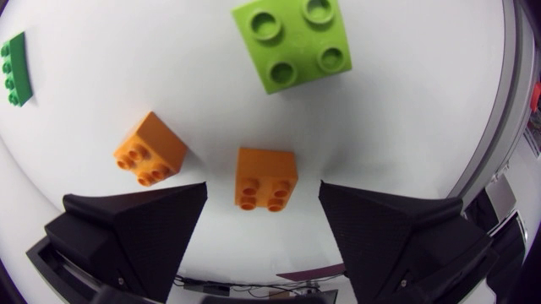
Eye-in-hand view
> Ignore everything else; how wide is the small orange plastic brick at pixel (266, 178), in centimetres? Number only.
3.0
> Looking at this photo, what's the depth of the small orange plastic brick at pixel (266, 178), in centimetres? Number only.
9.3
